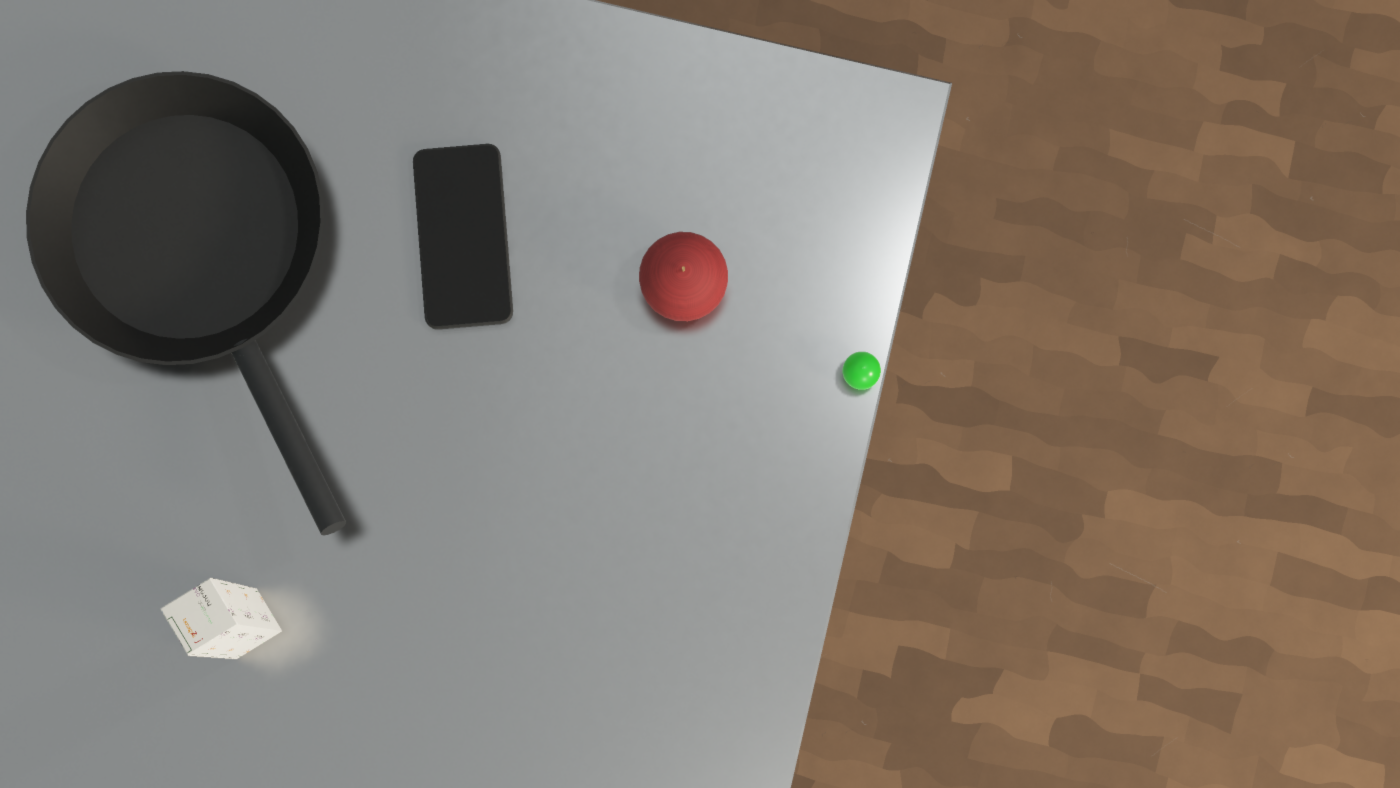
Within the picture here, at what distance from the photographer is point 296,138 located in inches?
83.81

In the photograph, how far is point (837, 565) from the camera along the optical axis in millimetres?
2136

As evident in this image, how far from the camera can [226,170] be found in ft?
7.108

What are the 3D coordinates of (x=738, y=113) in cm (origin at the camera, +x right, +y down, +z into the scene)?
(3.2, -23.2, 217.7)

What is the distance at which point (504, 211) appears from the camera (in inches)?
85.06

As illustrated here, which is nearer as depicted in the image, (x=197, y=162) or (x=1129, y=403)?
(x=197, y=162)

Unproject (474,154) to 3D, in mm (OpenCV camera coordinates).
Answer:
(-185, -197, 2164)

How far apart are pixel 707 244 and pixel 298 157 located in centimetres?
34.1

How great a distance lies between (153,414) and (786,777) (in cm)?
59.2

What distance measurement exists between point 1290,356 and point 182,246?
125.2 cm

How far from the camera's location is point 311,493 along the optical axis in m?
2.071

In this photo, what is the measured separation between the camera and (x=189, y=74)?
2134 millimetres

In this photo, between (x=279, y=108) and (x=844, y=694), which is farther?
(x=844, y=694)

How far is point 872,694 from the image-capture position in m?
2.784

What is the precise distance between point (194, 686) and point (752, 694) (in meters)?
0.449

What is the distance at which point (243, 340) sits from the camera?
6.926 ft

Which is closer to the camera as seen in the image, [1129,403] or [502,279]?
[502,279]
